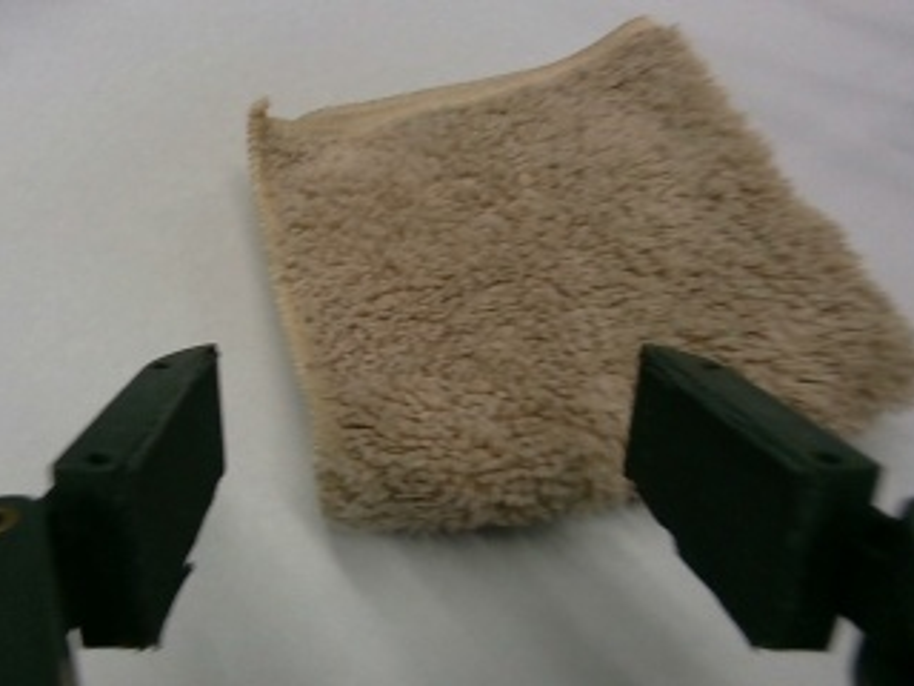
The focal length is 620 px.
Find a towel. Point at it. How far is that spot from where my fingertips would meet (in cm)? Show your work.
Where the fingertips would meet: pixel (419, 378), depth ≈ 11.2 cm
Towel: pixel (541, 218), depth ≈ 15.6 cm
Ahead = object depth − fingertip depth = 15.6 − 11.2 = 4.4 cm
Right of the fingertips ≈ 3.4 cm
Down from the fingertips ≈ -3.8 cm
Straight-line distance = √(ahead² + right² + down²) = √(4.4² + 3.4² + (-3.8)²) = 6.7 cm
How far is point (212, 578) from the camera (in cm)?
13.2
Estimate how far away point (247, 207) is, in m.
0.190
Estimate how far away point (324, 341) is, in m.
0.144
